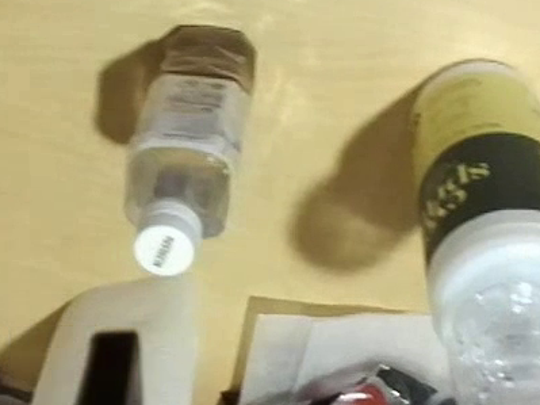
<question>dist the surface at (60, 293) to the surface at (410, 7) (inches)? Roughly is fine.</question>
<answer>13 in.</answer>
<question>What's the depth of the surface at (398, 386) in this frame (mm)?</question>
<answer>765 mm.</answer>
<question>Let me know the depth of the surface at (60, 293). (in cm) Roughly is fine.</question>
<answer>76 cm.</answer>
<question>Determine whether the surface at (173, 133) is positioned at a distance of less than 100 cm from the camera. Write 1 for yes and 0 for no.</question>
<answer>1</answer>
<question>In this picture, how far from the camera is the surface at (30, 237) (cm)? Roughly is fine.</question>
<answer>74 cm.</answer>
